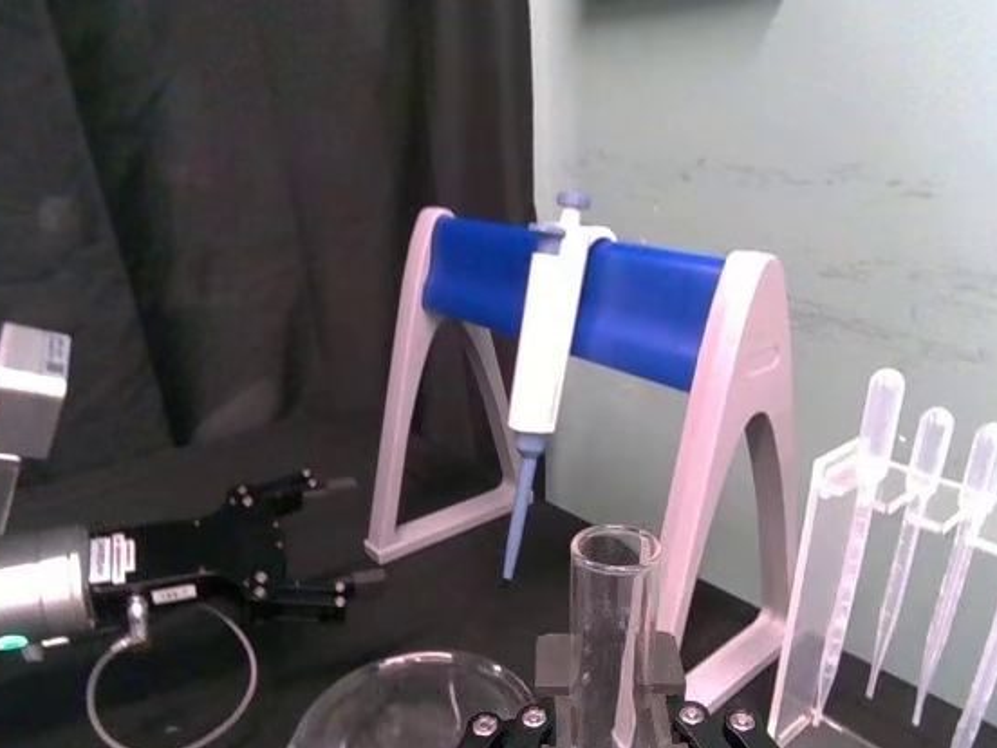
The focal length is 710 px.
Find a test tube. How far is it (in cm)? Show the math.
Position in the image: (614, 559)
Opposite edges: (571, 664), (647, 665)
Size in pixels = sqrt((647 - 571)^2 + (665 - 664)^2) = 76 px
True size: about 1.5 cm
Depth = focal length * true size / size in pixels = 710 * 1.5 / 76 = 14.0 cm
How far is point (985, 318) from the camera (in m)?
0.625
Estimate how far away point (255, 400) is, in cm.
83.1
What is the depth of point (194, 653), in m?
0.482
